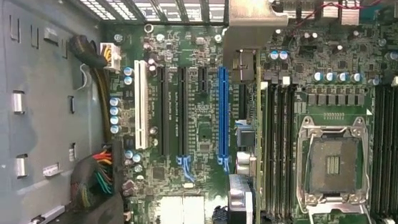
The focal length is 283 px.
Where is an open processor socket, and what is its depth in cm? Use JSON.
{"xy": [332, 165], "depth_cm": 29.7}
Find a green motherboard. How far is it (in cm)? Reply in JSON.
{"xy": [200, 129], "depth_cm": 29.0}
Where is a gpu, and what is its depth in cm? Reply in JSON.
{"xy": [241, 200], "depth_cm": 13.3}
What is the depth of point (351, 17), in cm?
25.9
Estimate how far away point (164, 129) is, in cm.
28.6
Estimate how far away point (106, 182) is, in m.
0.259
